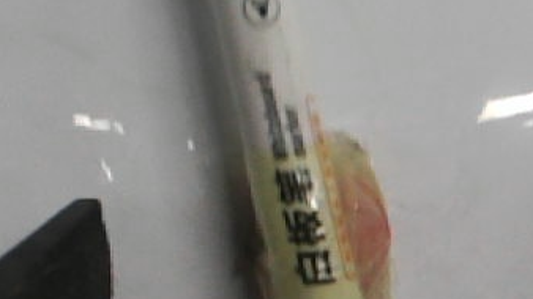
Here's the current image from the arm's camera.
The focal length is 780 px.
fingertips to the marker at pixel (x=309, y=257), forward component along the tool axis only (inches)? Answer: 0.8 inches
